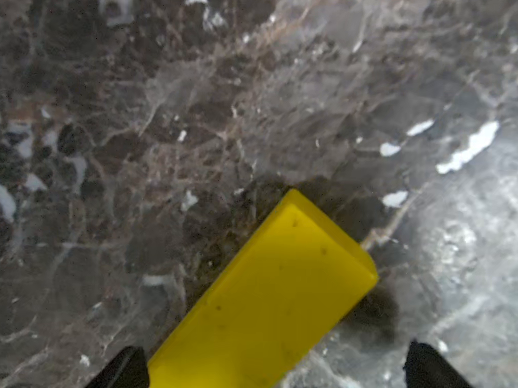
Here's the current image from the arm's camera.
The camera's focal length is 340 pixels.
* **camera depth of the smooth yellow brick near (255, 328):** 9.2 centimeters.
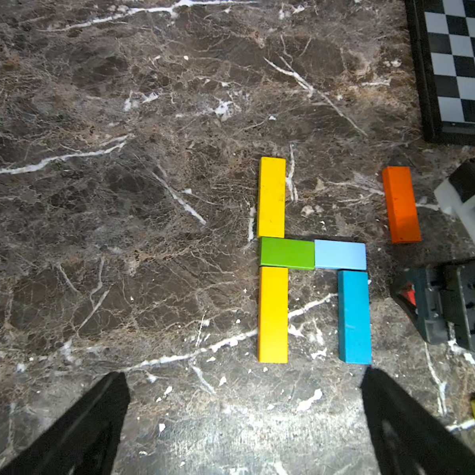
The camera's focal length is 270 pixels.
* **camera depth of the green block near (287, 253):** 29.3 centimeters.
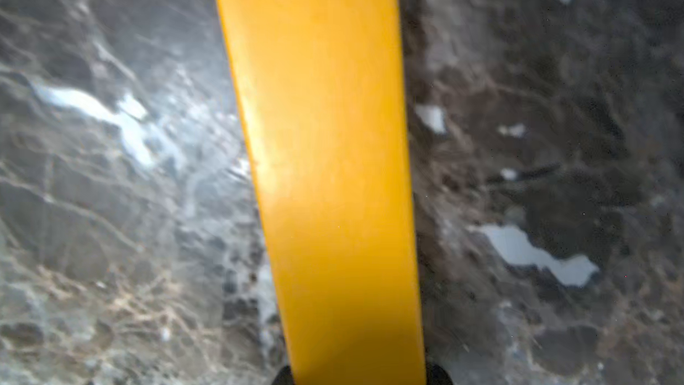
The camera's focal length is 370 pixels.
* **camera depth of the orange-yellow bar near (327, 176):** 7.1 centimeters.
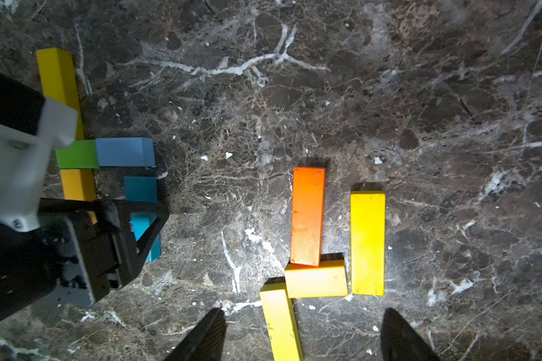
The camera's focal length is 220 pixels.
* **camera depth of the yellow block near (283, 330):** 22.9 centimeters.
